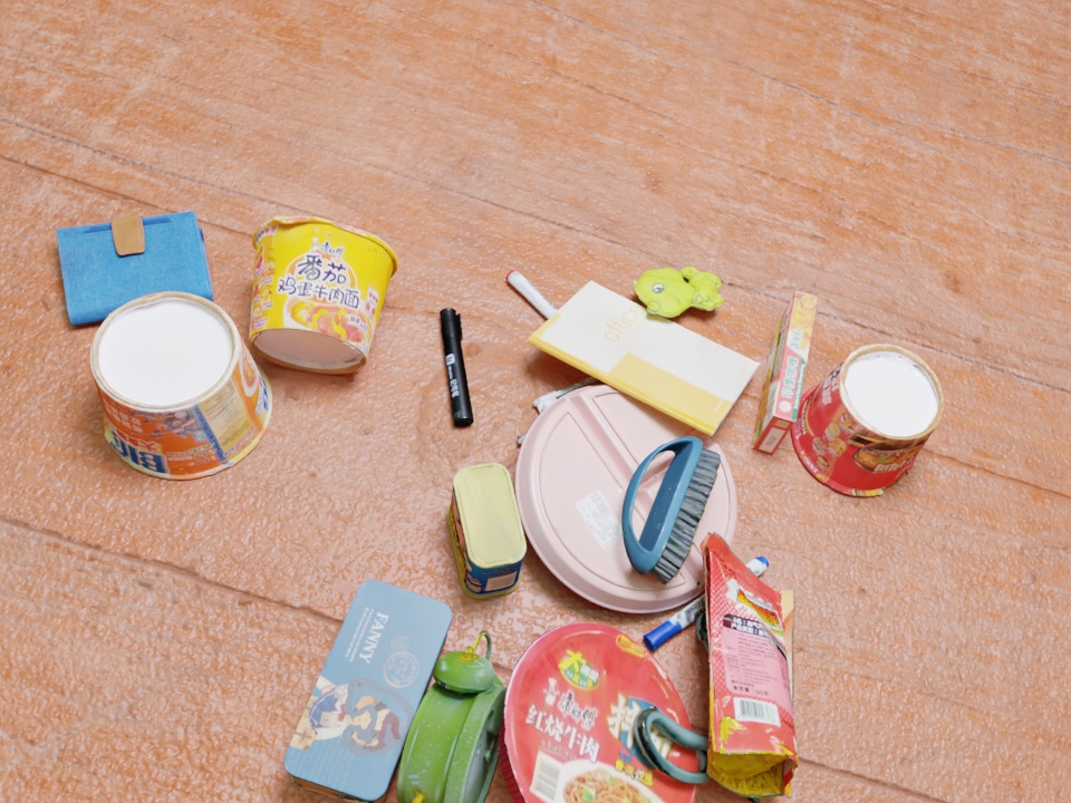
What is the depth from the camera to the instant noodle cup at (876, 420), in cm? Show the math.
Edges: (810, 474), (930, 368)
Physical size across the view ≈ 16.3 cm
Size in pixels = √((930 - 810)² + (474 - 368)²) = 160 px
Focal length ≈ 1020 px
Distance = focal length · physical size / size in pixels = 1020 · 16.3 / 160 = 103.9 cm
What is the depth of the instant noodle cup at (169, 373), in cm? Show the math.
Edges: (180, 291), (180, 479)
Physical size across the view ≈ 16.9 cm
Size in pixels = 479 - 291 = 188 px
Distance = focal length · physical size / size in pixels = 1020 · 16.9 / 188 = 91.7 cm
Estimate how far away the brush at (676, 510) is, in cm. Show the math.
Edges: (689, 436), (640, 574)
Physical size across the view ≈ 13.2 cm
Size in pixels = √((689 - 640)² + (574 - 436)²) = 146 px
Distance = focal length · physical size / size in pixels = 1020 · 13.2 / 146 = 92.2 cm
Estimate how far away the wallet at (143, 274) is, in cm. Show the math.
Edges: (62, 277), (206, 257)
Physical size across the view ≈ 14.4 cm
Size in pixels = √((206 - 62)² + (277 - 257)²) = 145 px
Distance = focal length · physical size / size in pixels = 1020 · 14.4 / 145 = 101.3 cm
